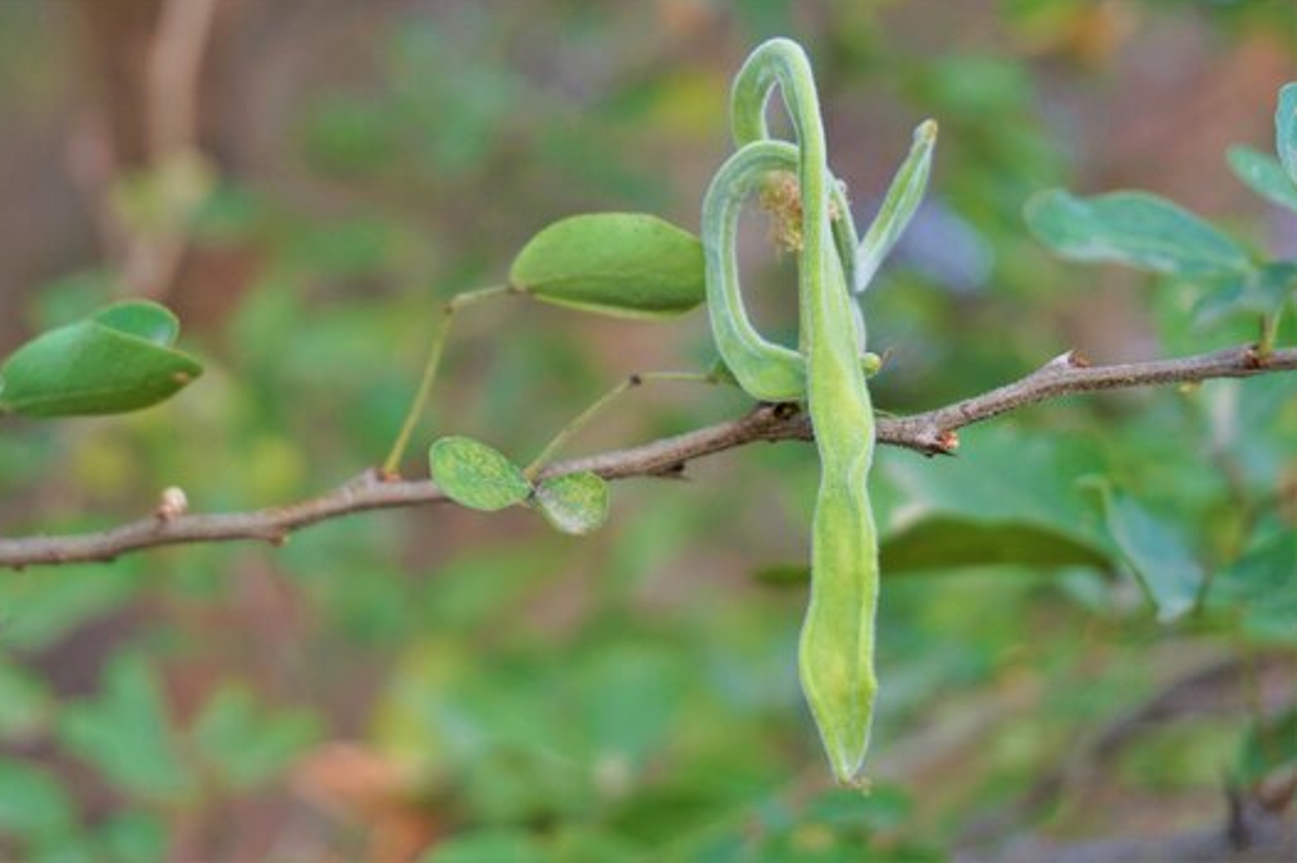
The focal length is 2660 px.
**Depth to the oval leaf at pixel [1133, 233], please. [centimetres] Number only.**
39.8

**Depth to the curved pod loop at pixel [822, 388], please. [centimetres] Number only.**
31.0

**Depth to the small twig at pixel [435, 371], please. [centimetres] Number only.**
39.2

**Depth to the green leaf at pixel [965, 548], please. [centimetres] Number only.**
42.4

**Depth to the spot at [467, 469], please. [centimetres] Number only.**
33.9

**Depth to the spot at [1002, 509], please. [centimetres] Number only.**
43.0

